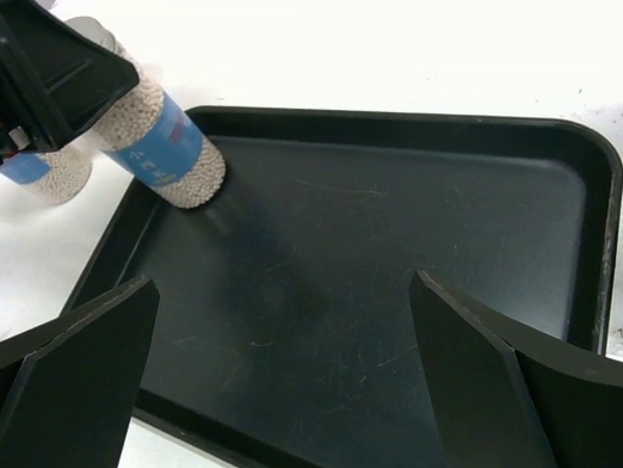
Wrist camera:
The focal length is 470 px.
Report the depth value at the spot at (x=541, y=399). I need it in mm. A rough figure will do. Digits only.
71

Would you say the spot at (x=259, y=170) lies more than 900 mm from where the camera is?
No

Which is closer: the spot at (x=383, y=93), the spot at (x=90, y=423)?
spot at (x=90, y=423)

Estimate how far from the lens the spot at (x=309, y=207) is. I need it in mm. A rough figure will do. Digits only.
342

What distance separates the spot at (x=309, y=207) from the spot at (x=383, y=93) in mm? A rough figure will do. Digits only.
111

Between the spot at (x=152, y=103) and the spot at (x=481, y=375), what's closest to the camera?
spot at (x=481, y=375)

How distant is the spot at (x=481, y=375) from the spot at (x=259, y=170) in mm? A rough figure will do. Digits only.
302

